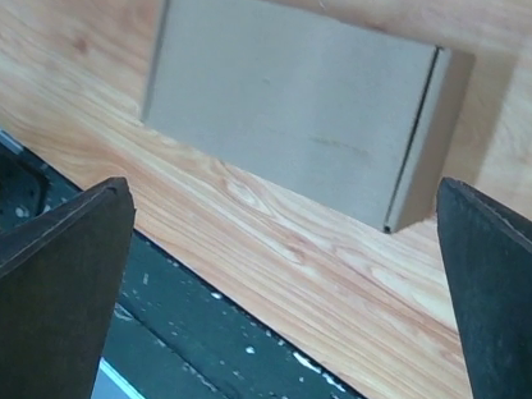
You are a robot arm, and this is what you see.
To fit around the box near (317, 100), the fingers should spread 9.1 centimetres.
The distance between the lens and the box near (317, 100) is 28.0 centimetres.
